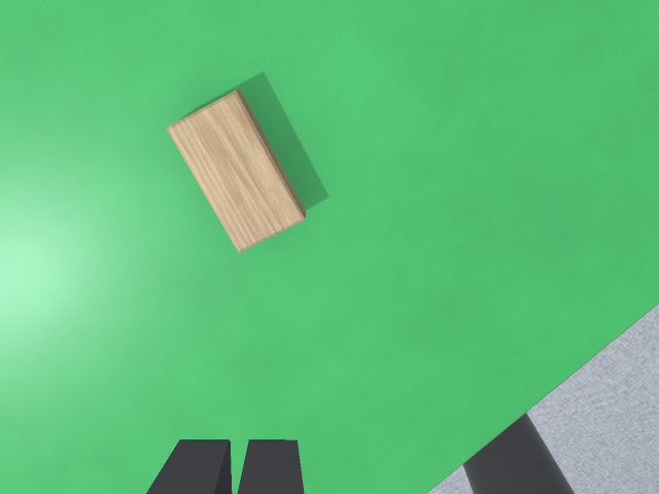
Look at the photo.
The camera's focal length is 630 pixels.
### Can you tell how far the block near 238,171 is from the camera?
Close to 27.2 cm.

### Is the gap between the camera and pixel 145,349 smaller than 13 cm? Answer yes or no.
No

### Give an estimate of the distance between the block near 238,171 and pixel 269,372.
10.8 cm or so.

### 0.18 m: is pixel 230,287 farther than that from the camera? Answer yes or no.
Yes

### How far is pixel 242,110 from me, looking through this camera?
Close to 26.5 cm.

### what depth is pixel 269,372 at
32.0 cm.

